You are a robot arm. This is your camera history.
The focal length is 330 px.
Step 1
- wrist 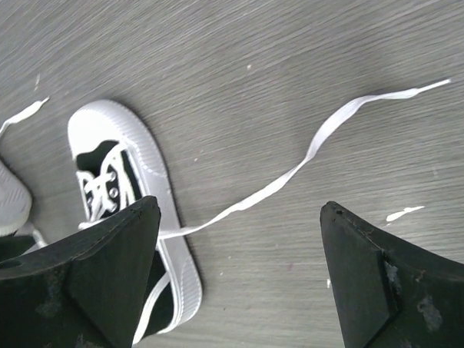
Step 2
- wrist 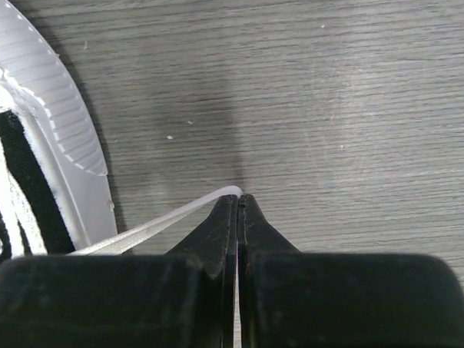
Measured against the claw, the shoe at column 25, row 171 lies left.
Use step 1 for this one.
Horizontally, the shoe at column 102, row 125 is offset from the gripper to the left.
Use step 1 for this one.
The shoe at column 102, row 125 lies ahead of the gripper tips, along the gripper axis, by 15.3 centimetres.
